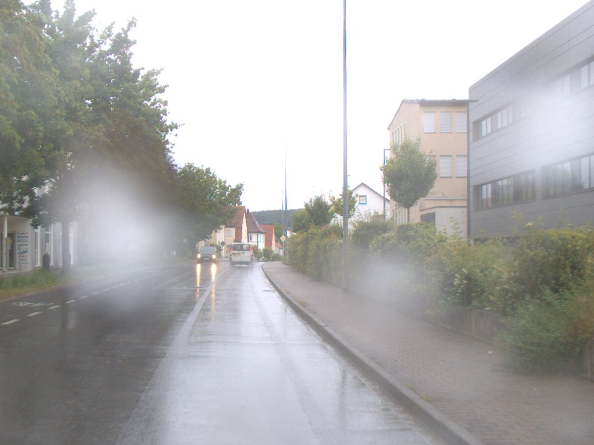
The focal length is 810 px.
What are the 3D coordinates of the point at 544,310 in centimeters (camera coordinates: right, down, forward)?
(300, 103, 1011)

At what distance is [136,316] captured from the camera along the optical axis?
51.4 metres

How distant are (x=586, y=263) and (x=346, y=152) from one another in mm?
16291

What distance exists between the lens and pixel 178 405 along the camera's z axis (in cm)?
781

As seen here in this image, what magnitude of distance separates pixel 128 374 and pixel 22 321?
764cm

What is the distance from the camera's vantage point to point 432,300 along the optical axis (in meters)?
15.4

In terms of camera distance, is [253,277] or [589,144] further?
[253,277]

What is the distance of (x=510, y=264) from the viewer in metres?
11.4

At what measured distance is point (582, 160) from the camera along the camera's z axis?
3845 centimetres

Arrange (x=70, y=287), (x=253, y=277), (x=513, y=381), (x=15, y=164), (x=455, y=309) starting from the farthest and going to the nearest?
1. (x=253, y=277)
2. (x=70, y=287)
3. (x=15, y=164)
4. (x=455, y=309)
5. (x=513, y=381)

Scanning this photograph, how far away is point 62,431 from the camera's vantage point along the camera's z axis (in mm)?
6586

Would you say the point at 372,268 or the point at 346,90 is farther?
the point at 346,90

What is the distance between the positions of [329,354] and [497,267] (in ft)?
8.79

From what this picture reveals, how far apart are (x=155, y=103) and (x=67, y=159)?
7325mm

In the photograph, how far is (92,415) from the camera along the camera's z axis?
7195mm

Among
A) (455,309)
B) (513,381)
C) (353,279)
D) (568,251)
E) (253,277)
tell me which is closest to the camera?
(513,381)

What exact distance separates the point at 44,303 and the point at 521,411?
16088 mm

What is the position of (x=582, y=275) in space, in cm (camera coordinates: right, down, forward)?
(317, 57, 930)

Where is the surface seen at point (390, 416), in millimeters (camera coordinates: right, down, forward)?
(859, 1713, 7559)

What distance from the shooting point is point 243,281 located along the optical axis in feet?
204

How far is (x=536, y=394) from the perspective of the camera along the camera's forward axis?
312 inches

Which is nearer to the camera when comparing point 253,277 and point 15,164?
point 15,164

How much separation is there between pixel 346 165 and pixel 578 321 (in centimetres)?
1708
